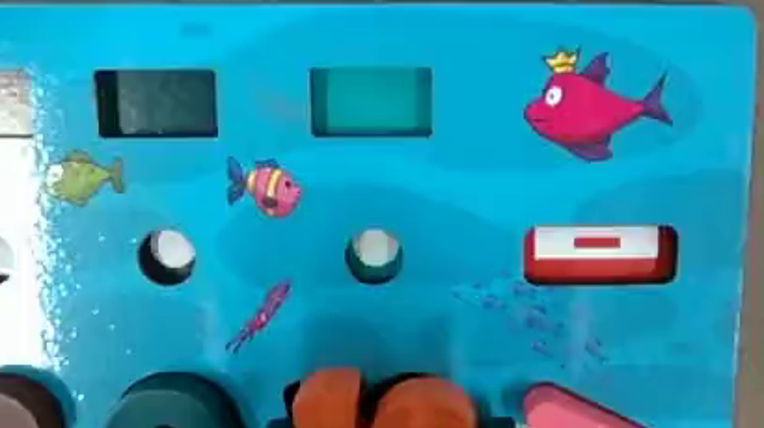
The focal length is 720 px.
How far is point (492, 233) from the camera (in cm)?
15.8
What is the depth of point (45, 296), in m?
0.157
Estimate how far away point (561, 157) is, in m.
0.156
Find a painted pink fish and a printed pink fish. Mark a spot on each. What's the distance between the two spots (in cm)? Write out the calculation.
Painted pink fish: pixel (576, 114), depth ≈ 15.4 cm
Printed pink fish: pixel (271, 185), depth ≈ 15.5 cm
Difference in the image plane ≈ 6.7 cm
Depth difference = 15.5 - 15.4 = 0.1 cm
Total distance = √(difference in the image plane² + depth difference²) = √(6.7² + 0.1²) = 6.7 cm
